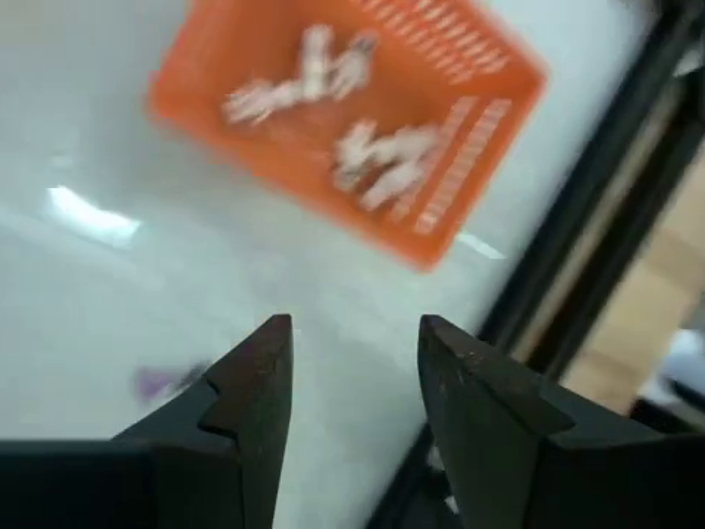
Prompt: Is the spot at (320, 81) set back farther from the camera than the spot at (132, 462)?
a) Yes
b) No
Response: a

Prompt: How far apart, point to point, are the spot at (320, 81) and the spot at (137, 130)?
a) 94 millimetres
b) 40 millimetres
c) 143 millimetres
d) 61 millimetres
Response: a

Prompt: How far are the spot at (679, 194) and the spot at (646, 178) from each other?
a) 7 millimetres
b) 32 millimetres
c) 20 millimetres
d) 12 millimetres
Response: b

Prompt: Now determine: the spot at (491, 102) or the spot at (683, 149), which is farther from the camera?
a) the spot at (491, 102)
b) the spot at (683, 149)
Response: b

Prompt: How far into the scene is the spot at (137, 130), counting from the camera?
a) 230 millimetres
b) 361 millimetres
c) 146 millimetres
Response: a

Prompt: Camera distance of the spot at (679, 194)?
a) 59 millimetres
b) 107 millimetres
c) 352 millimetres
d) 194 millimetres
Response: c

